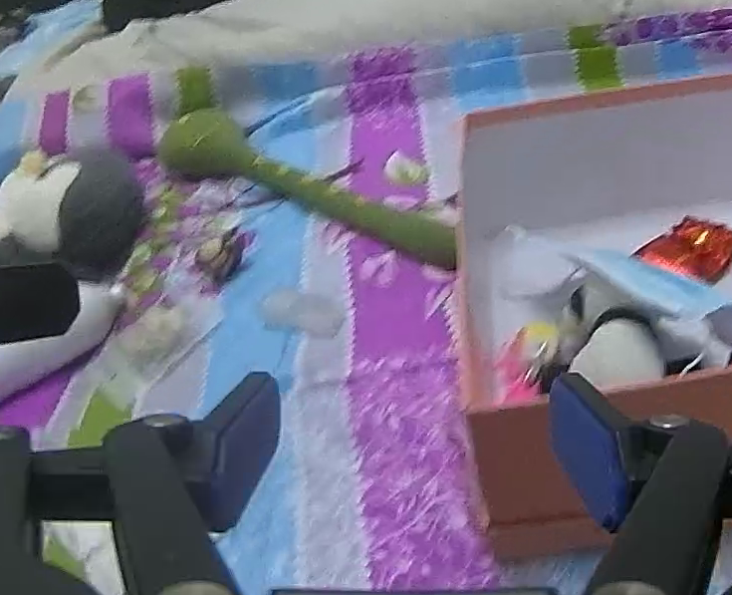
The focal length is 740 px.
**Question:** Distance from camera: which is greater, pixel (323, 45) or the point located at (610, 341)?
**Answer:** I think pixel (323, 45).

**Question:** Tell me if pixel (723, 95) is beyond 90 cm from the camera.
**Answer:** Nope.

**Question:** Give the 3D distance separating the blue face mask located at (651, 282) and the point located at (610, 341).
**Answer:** It comes to 4.3 cm.

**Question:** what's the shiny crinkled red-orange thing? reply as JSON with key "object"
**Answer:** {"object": "foil wrapper or packet"}

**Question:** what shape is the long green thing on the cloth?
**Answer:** long and thin with a rounded bulb end

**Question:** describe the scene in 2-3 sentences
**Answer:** A two-fingered dark gripper is over a bed or table covered in a striped, patterned cloth. An open box holding assorted small items sits on the right, and a grey and white plush-looking toy lies on the left. A long green item with a rounded end lies between them.

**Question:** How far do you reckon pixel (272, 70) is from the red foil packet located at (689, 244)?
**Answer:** Just about 53.8 cm.

